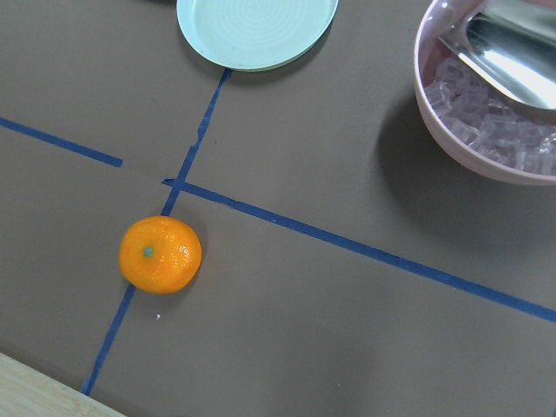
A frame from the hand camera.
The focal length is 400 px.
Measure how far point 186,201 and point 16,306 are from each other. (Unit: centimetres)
About 21.2 centimetres.

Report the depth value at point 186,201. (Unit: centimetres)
It's about 42.5 centimetres away.

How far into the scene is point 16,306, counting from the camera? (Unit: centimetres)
Estimated at 42.5 centimetres.

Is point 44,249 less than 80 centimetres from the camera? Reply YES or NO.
YES

